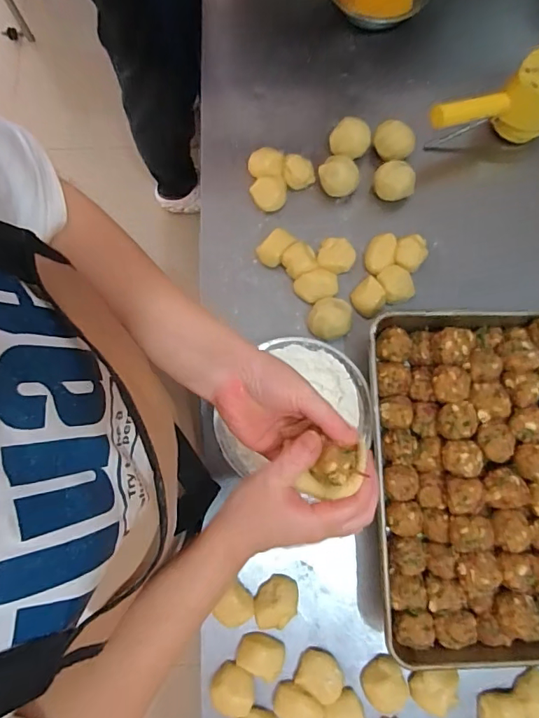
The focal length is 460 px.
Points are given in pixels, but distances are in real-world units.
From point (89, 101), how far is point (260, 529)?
6.562 feet

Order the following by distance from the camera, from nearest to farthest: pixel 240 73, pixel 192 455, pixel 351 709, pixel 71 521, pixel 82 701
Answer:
pixel 71 521, pixel 82 701, pixel 192 455, pixel 351 709, pixel 240 73

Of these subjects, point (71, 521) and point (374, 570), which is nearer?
point (71, 521)

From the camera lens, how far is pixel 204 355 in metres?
0.373

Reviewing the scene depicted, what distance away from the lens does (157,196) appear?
1.497 m

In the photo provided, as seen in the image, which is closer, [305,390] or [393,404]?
[305,390]

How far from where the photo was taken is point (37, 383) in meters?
0.239

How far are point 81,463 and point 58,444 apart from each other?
20 mm

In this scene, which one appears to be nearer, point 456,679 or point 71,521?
point 71,521

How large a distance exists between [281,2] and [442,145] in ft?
1.222

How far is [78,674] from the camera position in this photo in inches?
13.17

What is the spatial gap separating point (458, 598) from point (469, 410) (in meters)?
0.212

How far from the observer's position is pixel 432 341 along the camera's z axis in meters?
0.563

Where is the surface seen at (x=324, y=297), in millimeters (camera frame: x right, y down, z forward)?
(75, -84, 629)

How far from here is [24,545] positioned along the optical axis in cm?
21.5

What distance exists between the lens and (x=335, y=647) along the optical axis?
55.8cm

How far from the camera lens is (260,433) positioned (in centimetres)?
39.2

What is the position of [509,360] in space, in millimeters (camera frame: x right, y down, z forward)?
(290, 1, 559)

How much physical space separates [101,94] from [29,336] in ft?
6.201

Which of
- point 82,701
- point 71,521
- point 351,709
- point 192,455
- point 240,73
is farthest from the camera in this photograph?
point 240,73

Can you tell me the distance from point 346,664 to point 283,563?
5.34 inches

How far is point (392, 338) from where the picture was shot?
0.572 meters

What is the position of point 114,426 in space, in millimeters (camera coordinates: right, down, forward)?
(-98, 43, 291)
